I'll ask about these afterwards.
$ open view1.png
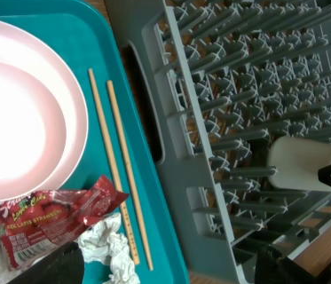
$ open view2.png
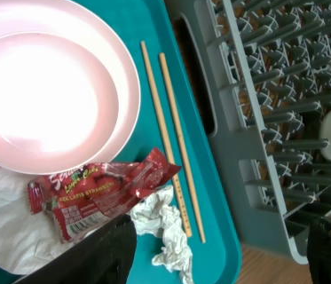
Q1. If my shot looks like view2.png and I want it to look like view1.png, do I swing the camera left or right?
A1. Right.

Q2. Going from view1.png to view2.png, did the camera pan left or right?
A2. Left.

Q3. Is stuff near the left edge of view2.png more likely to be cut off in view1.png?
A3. Yes.

